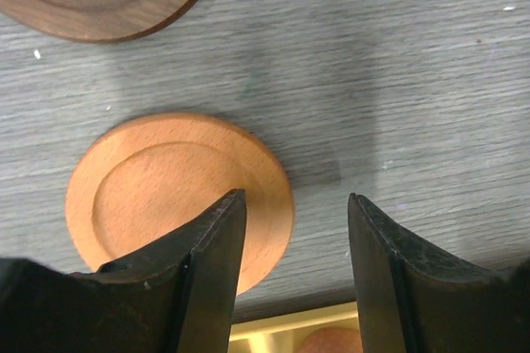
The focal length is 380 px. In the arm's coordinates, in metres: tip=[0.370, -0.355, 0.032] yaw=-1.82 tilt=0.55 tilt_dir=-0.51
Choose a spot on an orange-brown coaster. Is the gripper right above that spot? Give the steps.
Orange-brown coaster: at (149, 176)
Going straight down, the gripper lands at: (294, 195)
Offset right in the picture ≈ -0.056 m
Offset up in the picture ≈ 0.010 m
Picture right, in the arm's axes = (cos(yaw), sin(yaw)) = (cos(-1.82), sin(-1.82)) = (-0.247, -0.969)
Picture up, in the arm's axes = (-sin(yaw), cos(yaw)) = (0.969, -0.247)
Move = offset right × picture right + offset up × picture up = -0.056 × (-0.247, -0.969) + 0.010 × (0.969, -0.247) = (0.024, 0.052) m
New position = tip + move = (0.370, -0.355) + (0.024, 0.052) = (0.394, -0.303) m
Distance to move = √(0.024² + 0.052²) = 0.057 m
Lined up (within 0.02 m)? 0.057 ≥ 0.02, so no
